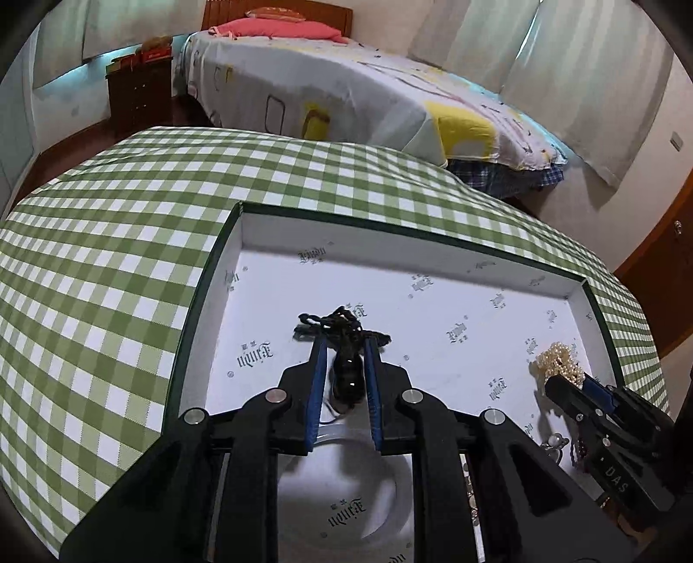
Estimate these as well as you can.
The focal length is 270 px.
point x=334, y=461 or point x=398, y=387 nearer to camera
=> Point x=398, y=387.
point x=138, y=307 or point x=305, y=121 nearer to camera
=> Point x=138, y=307.
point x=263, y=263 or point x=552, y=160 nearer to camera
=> Point x=263, y=263.
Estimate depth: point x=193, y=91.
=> Roughly 104.6cm.
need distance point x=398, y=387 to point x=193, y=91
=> Roughly 171.7cm.
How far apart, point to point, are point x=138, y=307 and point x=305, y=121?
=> Roughly 49.5cm.
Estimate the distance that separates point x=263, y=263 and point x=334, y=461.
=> Roughly 11.9cm.
